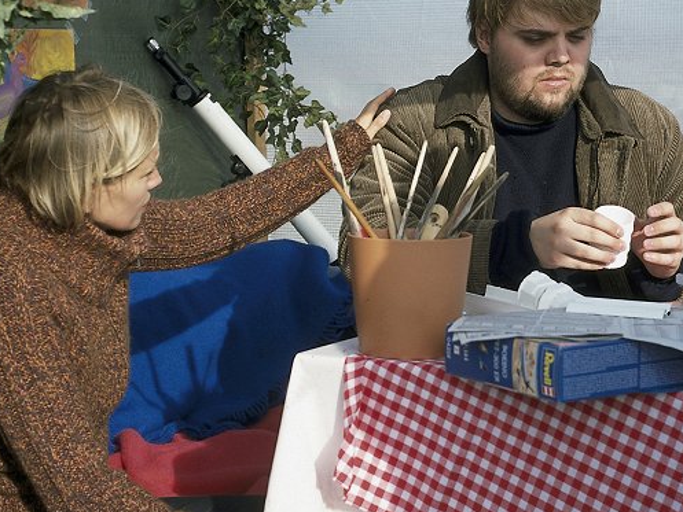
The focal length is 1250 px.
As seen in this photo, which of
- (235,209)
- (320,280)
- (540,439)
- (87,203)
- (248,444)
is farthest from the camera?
(320,280)

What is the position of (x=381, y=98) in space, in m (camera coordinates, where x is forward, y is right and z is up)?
(2.30, 0.07, 0.29)

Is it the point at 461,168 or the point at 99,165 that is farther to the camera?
the point at 461,168

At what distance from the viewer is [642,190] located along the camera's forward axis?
8.28 feet

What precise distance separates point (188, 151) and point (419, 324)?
6.97ft

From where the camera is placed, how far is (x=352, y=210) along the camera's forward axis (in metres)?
1.67

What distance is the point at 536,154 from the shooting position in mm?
2564

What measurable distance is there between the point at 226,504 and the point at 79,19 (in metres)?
1.59

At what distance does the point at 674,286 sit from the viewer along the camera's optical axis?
6.82 ft

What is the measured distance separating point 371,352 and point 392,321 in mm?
60

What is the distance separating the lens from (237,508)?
2081 millimetres

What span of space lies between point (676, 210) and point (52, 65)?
1.55 metres

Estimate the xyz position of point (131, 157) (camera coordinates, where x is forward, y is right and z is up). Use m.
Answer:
(1.84, -0.31, 0.15)

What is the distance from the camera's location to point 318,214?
12.3 ft

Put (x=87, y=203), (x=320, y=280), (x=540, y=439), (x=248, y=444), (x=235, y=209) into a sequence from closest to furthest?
(x=540, y=439) < (x=87, y=203) < (x=235, y=209) < (x=248, y=444) < (x=320, y=280)

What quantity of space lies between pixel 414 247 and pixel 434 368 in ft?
0.52

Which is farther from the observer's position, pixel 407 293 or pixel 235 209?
pixel 235 209

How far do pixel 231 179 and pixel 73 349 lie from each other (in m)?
1.91

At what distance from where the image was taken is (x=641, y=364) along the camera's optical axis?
1.44m

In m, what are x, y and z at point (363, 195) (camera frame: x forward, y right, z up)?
(2.37, 0.04, 0.11)

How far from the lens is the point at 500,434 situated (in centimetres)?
158

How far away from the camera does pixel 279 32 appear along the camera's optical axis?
11.9 feet

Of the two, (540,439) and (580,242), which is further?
(580,242)
